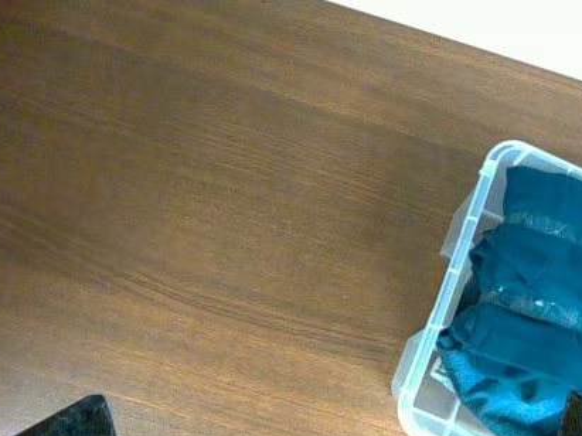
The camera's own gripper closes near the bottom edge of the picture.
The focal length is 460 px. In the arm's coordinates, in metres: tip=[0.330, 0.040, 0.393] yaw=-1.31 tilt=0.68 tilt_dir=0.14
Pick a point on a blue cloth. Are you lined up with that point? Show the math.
Blue cloth: at (530, 344)
Spot straight below the gripper: (302, 370)
Error right in the picture ≈ 0.184 m
Error up in the picture ≈ 0.025 m
Picture right, in the arm's axes = (cos(yaw), sin(yaw)) = (cos(-1.31), sin(-1.31)) = (0.258, -0.966)
Picture up, in the arm's axes = (-sin(yaw), cos(yaw)) = (0.966, 0.258)
Move = error right × picture right + error up × picture up = 0.184 × (0.258, -0.966) + 0.025 × (0.966, 0.258) = (0.072, -0.171) m
Target = tip + move = (0.330, 0.040) + (0.072, -0.171) = (0.402, -0.131) m
Length of the move = √(0.072² + (-0.171)²) = 0.186 m
Lined up (within 0.02 m)? 0.186 ≥ 0.02, so no
